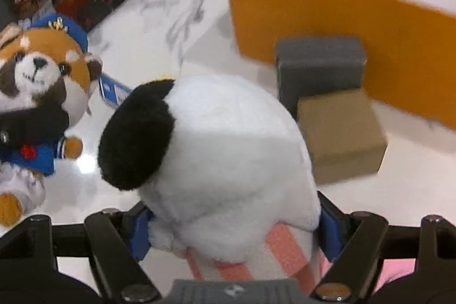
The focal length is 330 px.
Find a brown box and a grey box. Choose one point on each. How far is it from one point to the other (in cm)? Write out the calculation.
Brown box: at (339, 126), depth ≈ 24.4 cm
Grey box: at (312, 66), depth ≈ 25.4 cm
Gap across the image ≈ 5.0 cm
Depth gap = 25.4 - 24.4 = 1.0 cm
Total distance = √(gap across the image² + depth gap²) = √(5.0² + 1.0²) = 5.1 cm
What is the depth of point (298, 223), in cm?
10.1
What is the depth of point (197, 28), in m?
0.434
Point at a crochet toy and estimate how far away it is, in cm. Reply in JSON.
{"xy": [42, 64], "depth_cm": 15.0}
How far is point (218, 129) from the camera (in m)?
0.089
